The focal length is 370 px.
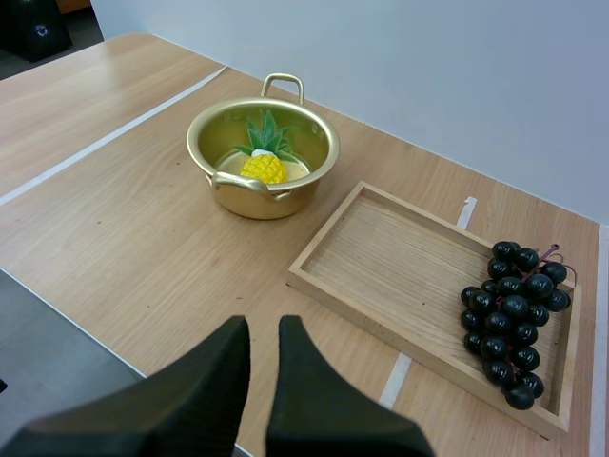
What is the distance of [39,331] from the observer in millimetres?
1098

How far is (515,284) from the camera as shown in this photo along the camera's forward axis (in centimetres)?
32.8

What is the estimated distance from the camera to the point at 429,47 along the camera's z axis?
0.450m

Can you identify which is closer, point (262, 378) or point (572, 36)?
point (262, 378)

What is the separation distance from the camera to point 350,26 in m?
0.485

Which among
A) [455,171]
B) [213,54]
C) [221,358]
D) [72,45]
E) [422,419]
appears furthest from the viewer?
[72,45]

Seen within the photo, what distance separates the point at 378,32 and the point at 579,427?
1.549ft

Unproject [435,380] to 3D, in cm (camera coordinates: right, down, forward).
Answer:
(11.3, 13.1, 32.4)

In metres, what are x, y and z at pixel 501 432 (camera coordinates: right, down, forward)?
(0.160, 0.166, 0.302)

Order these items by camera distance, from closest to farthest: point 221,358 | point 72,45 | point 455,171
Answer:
point 221,358
point 455,171
point 72,45

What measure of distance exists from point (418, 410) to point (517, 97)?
1.209 feet

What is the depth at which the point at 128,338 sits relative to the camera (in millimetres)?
320

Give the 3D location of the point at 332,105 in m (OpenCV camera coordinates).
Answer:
(0.039, -0.198, 0.579)

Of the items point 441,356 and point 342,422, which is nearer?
point 342,422

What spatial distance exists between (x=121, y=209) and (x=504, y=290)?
1.317 feet

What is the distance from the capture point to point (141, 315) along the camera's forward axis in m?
0.335

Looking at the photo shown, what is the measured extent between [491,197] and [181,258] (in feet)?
1.297

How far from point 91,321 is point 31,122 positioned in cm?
33.2

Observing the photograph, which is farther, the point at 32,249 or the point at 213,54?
the point at 213,54

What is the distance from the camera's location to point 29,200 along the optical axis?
0.407 metres

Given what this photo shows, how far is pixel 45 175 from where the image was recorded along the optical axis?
1.423 feet

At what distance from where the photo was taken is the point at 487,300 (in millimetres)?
328

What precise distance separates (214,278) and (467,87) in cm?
38.0
